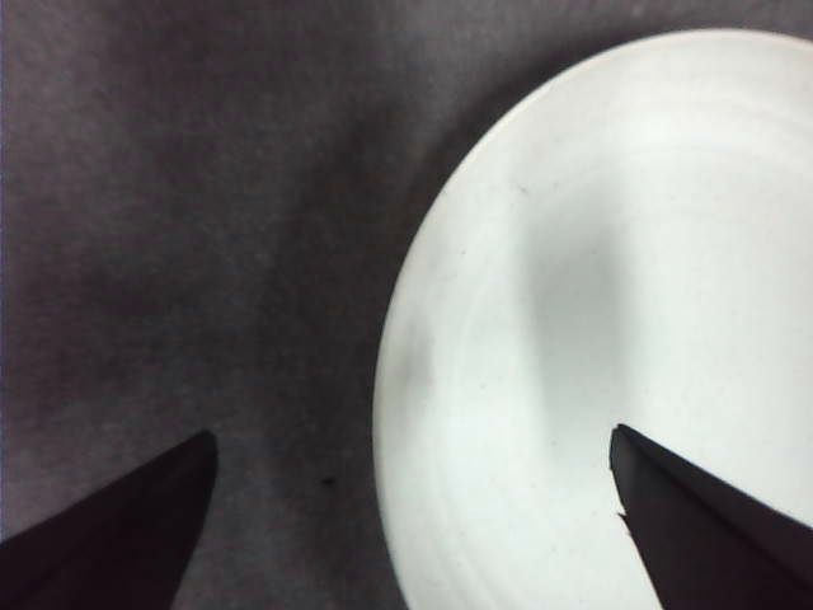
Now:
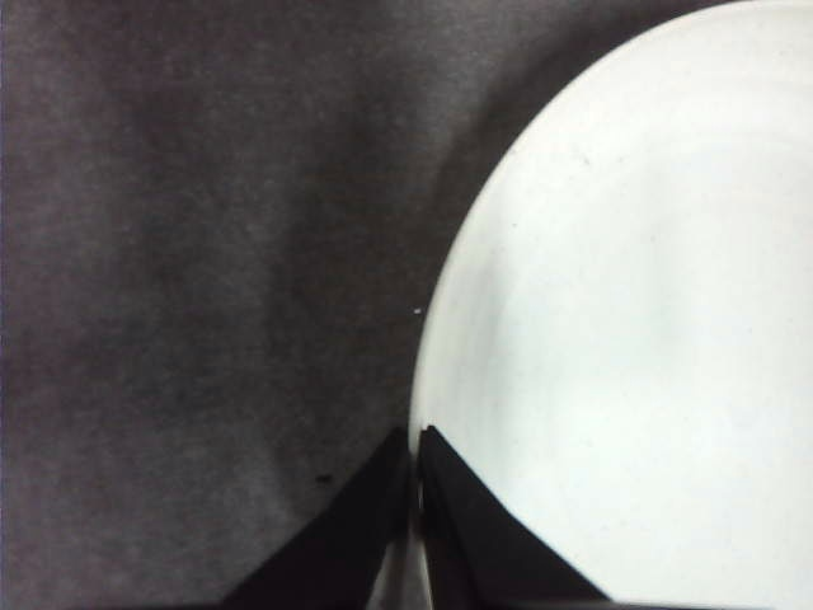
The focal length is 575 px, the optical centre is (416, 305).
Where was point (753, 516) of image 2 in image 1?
hidden
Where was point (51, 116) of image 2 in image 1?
[85, 163]
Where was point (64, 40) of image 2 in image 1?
[95, 97]
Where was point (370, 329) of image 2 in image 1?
[367, 344]
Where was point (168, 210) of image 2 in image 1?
[186, 242]
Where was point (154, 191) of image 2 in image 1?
[174, 226]
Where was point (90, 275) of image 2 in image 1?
[119, 301]
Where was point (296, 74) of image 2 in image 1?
[298, 120]
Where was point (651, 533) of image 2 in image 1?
hidden
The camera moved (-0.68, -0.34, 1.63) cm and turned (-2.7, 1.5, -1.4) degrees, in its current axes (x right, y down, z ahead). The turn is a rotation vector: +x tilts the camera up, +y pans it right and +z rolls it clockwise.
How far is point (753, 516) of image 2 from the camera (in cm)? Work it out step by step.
In image 1: hidden, so can't triangulate
Depth by eye ≈ 16.3 cm
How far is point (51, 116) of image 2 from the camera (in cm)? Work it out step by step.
In image 1: (85, 163)
Lens distortion: small
Without the rotation = (85, 163) rotated by (2.7, -1.5, 1.4) degrees = (64, 123)
Shift in x = 64 - 51 = 13 px
Pixels from centre = 64 - 416 = -352 px
Depth = (focal length * move right - pixels from centre * move ahead) / shift = (575 * (-0.68) - (-352) * 1.63) / 13 = (-391 - (-573.76)) / 13 = 182.76 / 13 = 14.1 cm
